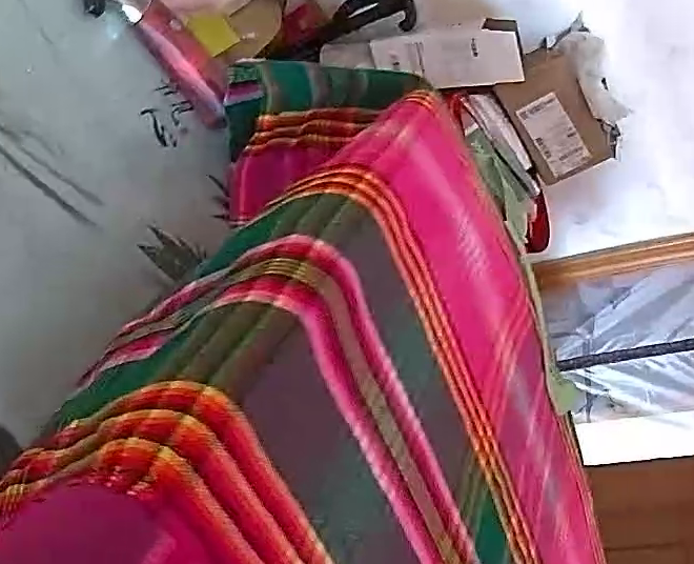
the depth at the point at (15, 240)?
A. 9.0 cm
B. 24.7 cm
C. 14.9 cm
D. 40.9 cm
B. 24.7 cm
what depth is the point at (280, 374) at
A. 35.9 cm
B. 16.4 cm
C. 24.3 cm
B. 16.4 cm
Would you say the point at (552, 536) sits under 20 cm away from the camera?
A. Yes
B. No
B. No
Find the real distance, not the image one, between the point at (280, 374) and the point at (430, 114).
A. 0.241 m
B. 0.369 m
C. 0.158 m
A. 0.241 m
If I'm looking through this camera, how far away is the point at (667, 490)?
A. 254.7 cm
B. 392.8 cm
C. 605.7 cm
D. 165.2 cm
D. 165.2 cm
